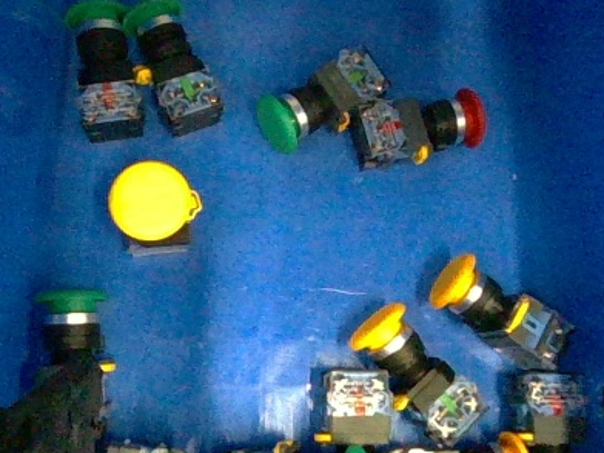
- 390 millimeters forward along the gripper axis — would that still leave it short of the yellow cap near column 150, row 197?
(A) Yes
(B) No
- (B) No
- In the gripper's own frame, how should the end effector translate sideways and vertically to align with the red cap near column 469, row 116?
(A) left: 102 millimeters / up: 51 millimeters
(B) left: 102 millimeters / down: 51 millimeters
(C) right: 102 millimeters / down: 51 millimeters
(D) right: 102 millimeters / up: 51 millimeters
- (C) right: 102 millimeters / down: 51 millimeters
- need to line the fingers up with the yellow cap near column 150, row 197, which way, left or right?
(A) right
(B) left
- (B) left
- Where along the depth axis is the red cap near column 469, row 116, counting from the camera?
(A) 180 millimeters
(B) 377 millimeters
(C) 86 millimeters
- (B) 377 millimeters
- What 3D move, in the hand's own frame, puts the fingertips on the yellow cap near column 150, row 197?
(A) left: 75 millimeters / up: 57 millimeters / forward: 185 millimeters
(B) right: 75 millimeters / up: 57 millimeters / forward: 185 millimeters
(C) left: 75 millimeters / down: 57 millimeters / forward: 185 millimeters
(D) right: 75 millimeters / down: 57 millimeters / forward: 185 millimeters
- (C) left: 75 millimeters / down: 57 millimeters / forward: 185 millimeters
